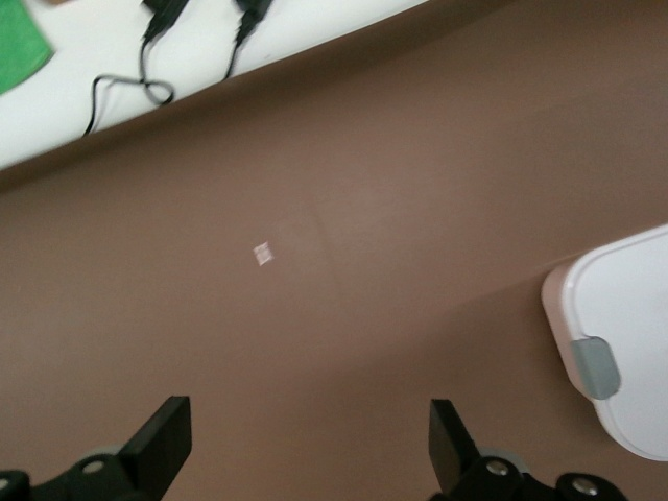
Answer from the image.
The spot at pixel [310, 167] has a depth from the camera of 56.7 cm.
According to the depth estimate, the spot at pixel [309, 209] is 56.8 cm from the camera.
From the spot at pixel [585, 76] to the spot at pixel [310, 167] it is 38.3 cm.
